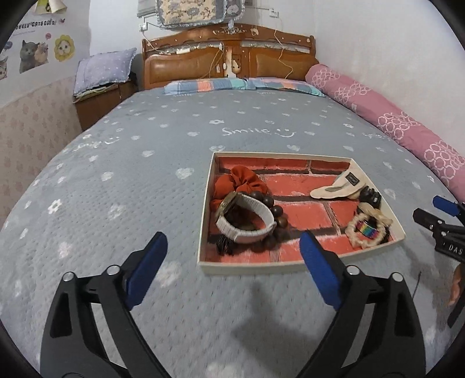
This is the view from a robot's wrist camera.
the white-strap watch real width = 66 millimeters.
deeper object, the pillow @ (x=272, y=83) vs the white-strap watch = The pillow.
farther target (the wooden headboard, the grey bedspread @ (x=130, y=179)) = The wooden headboard.
